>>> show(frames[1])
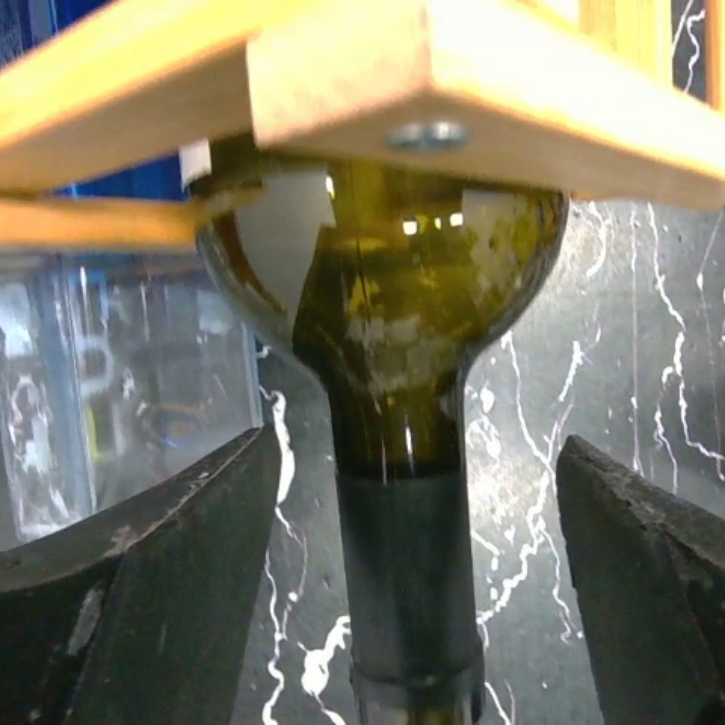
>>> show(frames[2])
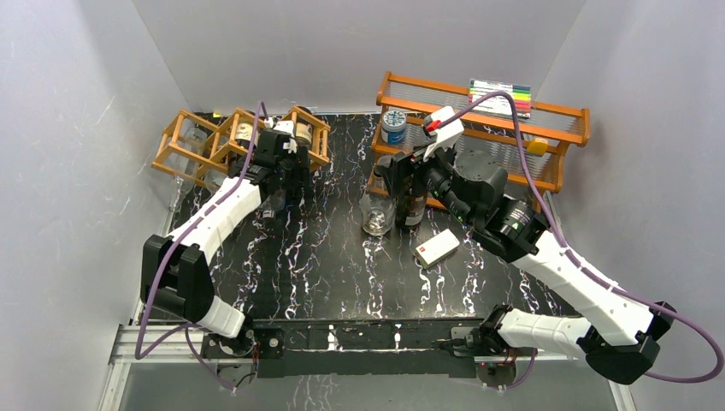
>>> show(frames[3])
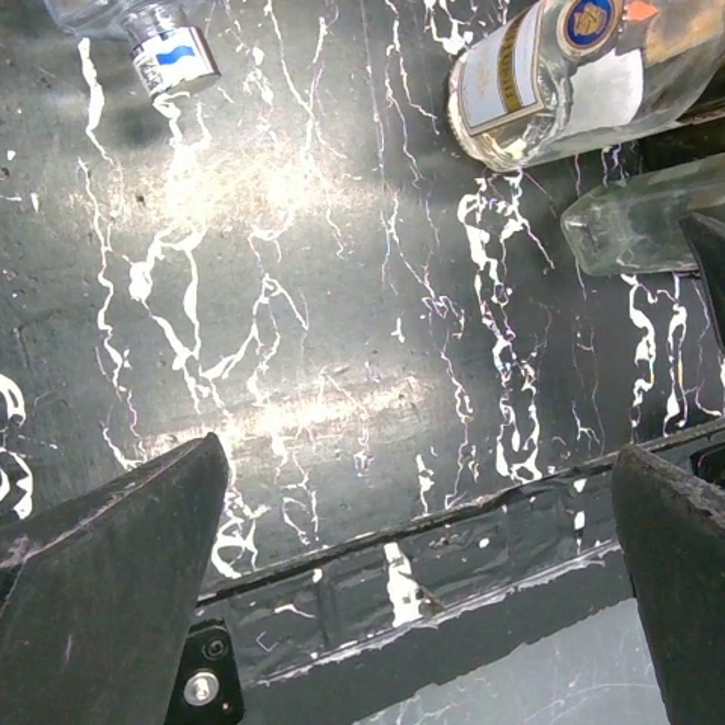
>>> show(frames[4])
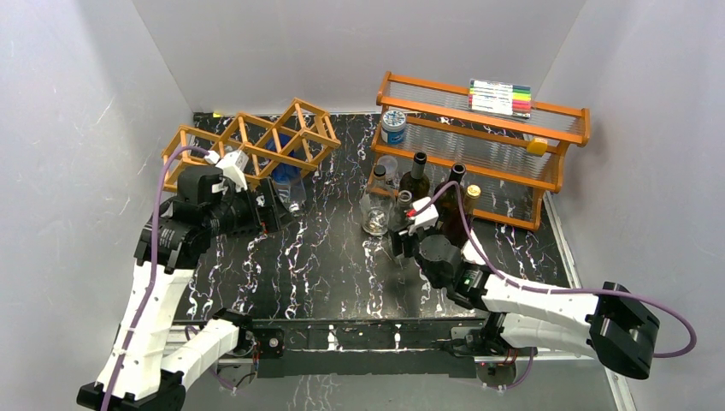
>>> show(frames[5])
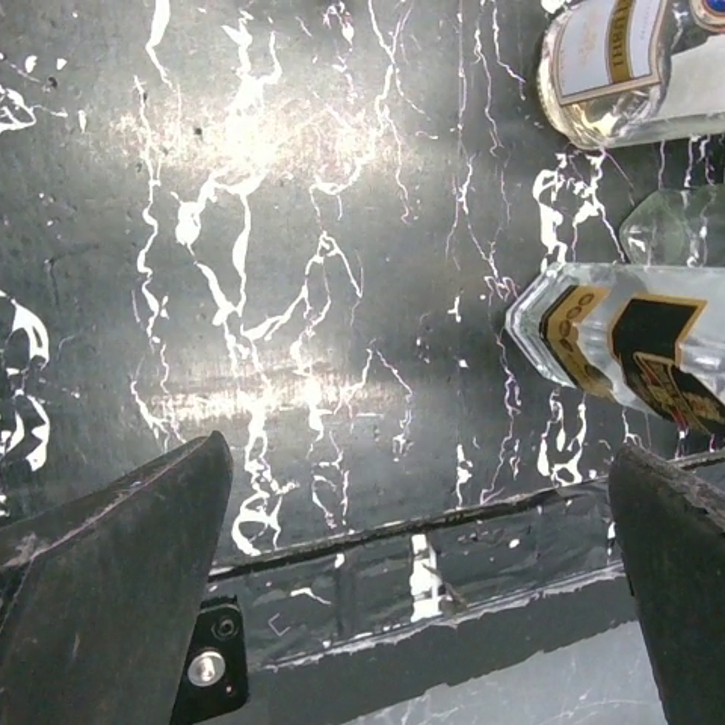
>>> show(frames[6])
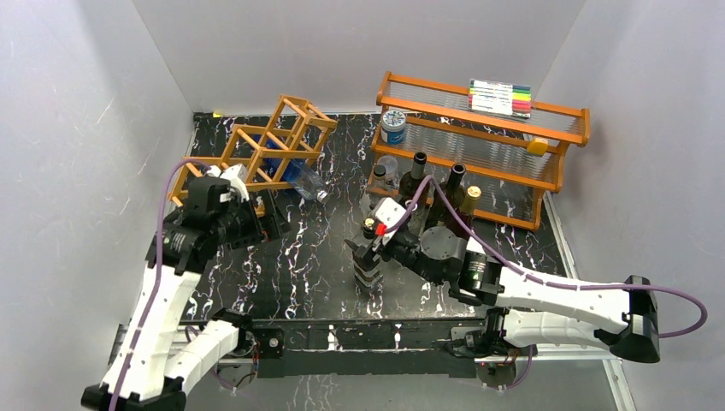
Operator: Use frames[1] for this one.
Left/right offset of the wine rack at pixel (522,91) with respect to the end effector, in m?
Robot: 0.010 meters to the right, roughly.
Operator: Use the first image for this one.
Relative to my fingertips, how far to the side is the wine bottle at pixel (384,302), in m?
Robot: Best guess: 0.004 meters to the left.
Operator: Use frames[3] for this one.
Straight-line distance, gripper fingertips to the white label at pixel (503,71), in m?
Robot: It's 0.292 meters.
